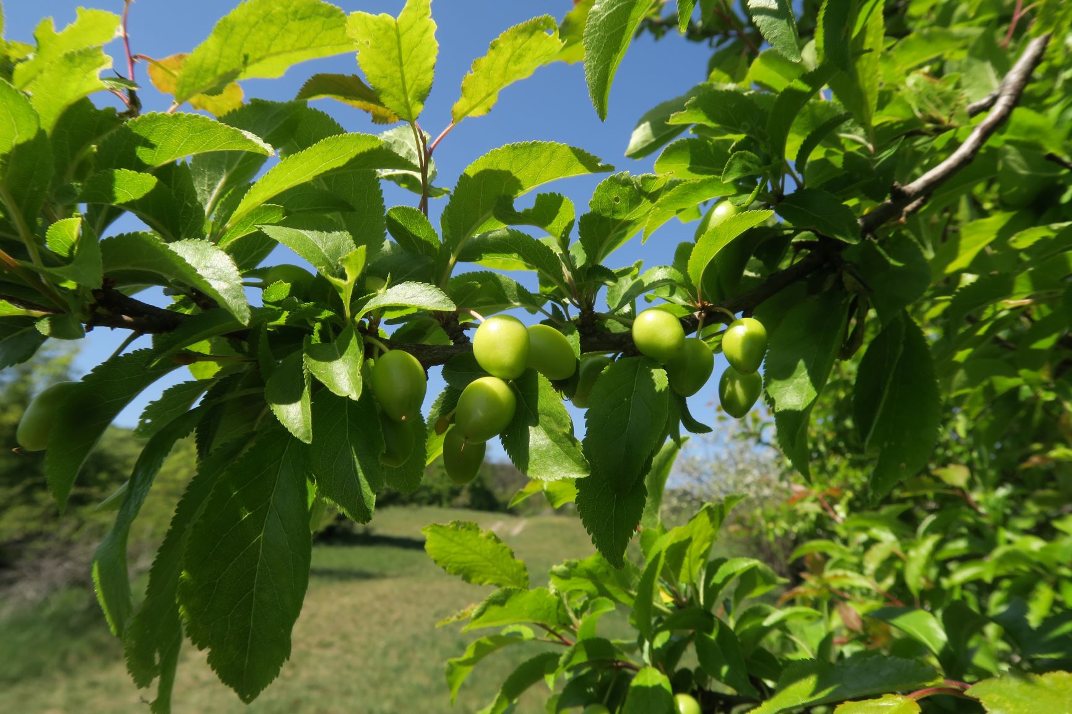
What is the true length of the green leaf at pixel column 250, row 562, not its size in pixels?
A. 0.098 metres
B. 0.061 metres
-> A.
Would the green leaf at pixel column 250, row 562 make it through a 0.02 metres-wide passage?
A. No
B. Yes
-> A.
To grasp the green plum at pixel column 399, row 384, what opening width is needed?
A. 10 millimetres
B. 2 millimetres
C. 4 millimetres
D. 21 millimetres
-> D.
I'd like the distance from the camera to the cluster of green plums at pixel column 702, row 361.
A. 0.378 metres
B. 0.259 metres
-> B.
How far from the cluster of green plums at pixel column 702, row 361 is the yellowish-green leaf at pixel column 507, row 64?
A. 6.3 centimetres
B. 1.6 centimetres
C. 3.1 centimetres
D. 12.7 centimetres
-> D.
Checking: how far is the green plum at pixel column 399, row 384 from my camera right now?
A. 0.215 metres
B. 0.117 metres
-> A.
